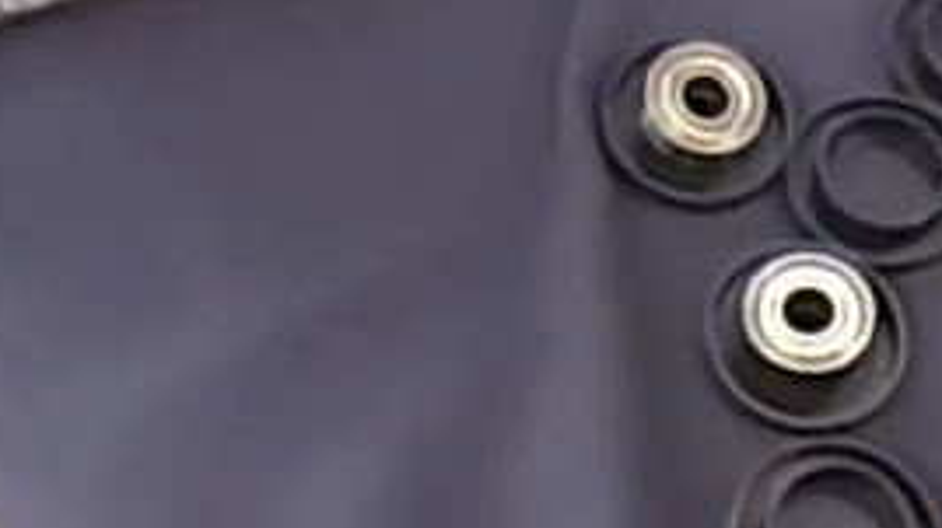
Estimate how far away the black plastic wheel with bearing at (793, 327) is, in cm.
37.2
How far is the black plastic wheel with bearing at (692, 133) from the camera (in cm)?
39.1
